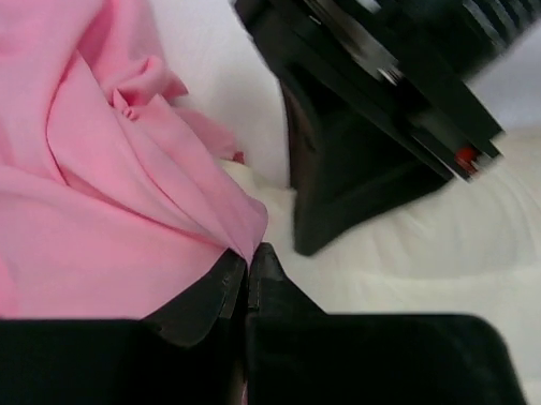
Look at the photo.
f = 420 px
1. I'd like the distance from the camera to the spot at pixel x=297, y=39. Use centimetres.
12.1 centimetres.
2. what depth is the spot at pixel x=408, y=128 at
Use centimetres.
14.5 centimetres.
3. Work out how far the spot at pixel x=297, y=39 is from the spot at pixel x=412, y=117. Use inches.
1.9 inches.
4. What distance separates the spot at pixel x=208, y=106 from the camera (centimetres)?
33.5 centimetres.
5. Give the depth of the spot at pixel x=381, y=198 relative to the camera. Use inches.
7.4 inches.
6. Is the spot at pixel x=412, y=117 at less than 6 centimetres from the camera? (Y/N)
N.
